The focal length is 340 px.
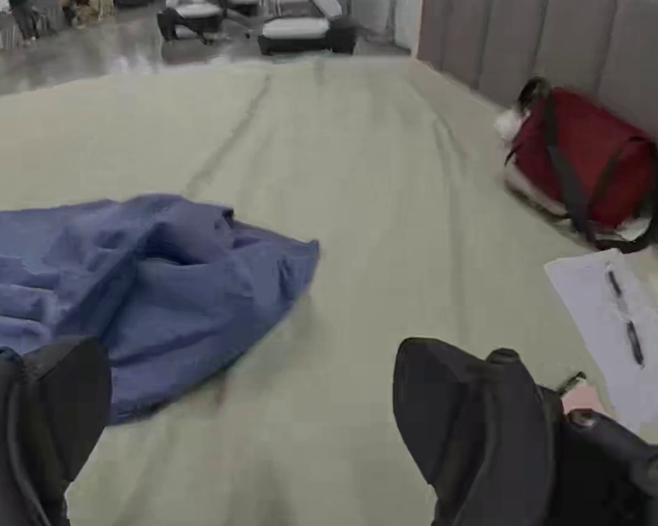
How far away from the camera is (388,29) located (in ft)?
8.58

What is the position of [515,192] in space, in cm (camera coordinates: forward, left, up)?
(44.8, -27.2, 8.6)

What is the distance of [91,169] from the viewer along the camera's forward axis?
396 mm

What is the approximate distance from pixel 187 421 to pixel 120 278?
0.12 m

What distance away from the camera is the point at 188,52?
95.35 inches

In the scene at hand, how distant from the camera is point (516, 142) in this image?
1.533 feet

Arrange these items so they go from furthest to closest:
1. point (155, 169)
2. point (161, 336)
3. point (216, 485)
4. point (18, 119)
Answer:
point (18, 119)
point (155, 169)
point (161, 336)
point (216, 485)

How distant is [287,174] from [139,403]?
1.054 ft

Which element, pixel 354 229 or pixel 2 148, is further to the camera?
pixel 2 148

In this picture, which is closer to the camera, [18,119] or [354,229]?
[354,229]

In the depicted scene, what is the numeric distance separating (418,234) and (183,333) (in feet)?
0.86

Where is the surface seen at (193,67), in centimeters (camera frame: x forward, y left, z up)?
(75.2, 34.8, 51.4)

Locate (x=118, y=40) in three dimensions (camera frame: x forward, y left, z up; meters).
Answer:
(2.909, 2.441, 2.602)

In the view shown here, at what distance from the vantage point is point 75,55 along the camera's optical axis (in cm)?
256.0

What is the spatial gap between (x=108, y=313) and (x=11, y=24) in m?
7.40

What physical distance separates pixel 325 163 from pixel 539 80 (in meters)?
0.40

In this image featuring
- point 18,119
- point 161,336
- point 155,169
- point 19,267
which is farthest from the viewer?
point 18,119

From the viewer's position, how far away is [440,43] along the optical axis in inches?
29.57

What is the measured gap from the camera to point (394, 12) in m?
2.44

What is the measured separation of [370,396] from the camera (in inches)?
9.80

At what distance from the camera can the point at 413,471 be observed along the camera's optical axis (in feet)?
0.70

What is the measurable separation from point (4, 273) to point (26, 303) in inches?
2.68

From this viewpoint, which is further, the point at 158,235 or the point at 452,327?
the point at 452,327
